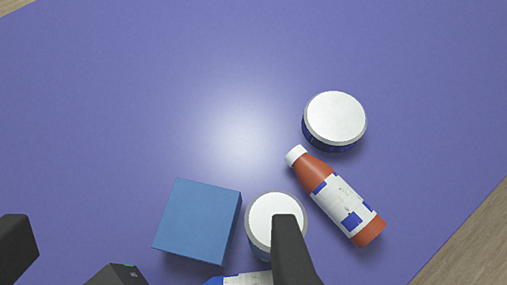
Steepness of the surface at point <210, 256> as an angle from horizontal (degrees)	0
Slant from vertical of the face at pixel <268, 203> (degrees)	90
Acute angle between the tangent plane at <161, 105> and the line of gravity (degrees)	90
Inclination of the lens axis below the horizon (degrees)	65
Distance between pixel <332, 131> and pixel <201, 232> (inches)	8.1
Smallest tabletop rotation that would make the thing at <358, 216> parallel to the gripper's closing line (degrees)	51
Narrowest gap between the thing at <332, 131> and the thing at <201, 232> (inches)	4.8
